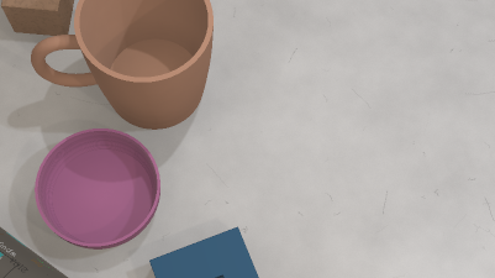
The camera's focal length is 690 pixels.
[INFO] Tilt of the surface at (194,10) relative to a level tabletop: 87 degrees
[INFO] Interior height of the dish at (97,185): 2.4 centimetres
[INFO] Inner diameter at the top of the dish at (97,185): 8.6 centimetres
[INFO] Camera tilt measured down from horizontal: 68 degrees
